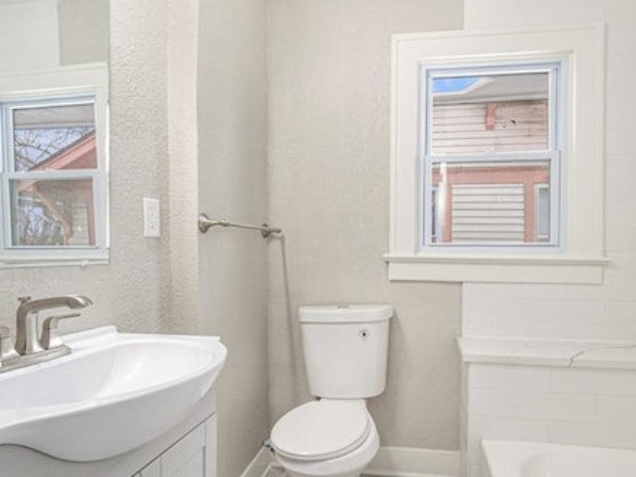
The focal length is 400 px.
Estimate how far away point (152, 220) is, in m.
1.304
